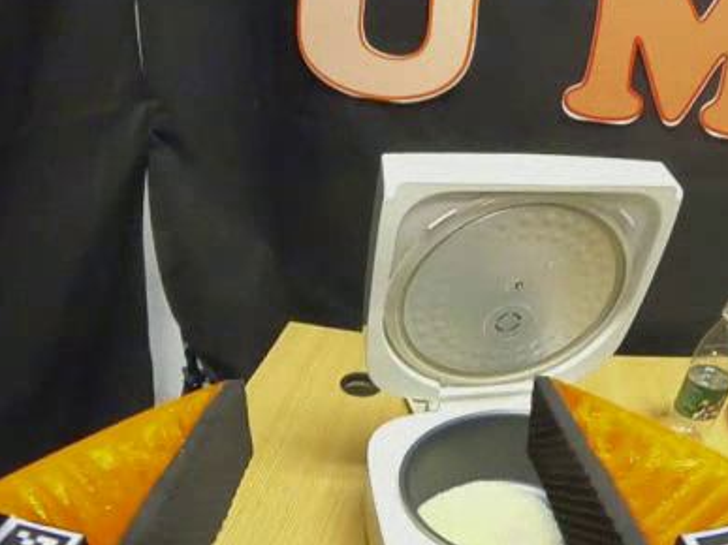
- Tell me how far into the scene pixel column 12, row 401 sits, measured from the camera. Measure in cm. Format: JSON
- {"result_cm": 75.7}
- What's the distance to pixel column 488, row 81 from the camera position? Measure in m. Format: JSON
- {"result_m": 0.800}
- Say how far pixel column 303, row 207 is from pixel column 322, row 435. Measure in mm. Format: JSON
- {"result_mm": 467}
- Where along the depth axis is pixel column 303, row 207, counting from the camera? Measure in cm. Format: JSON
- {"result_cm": 100.5}
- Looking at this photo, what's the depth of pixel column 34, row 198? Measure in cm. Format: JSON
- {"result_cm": 75.3}
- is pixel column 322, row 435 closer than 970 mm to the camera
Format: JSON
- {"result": true}
